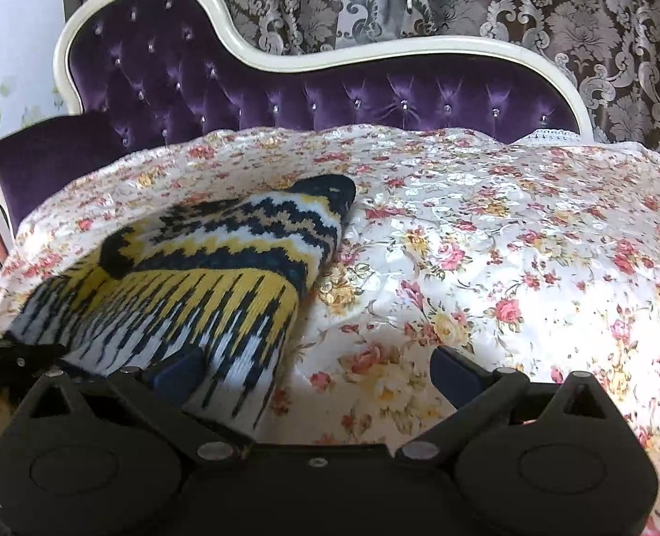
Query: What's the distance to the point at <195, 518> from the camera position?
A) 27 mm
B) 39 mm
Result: B
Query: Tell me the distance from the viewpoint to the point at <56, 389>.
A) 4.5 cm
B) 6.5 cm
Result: B
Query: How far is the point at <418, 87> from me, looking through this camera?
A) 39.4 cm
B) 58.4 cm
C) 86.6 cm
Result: B
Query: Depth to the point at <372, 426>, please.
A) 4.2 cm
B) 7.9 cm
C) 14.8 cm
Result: C
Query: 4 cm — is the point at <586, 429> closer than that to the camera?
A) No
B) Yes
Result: A
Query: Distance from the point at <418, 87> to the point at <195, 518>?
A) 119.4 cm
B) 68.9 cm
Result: B
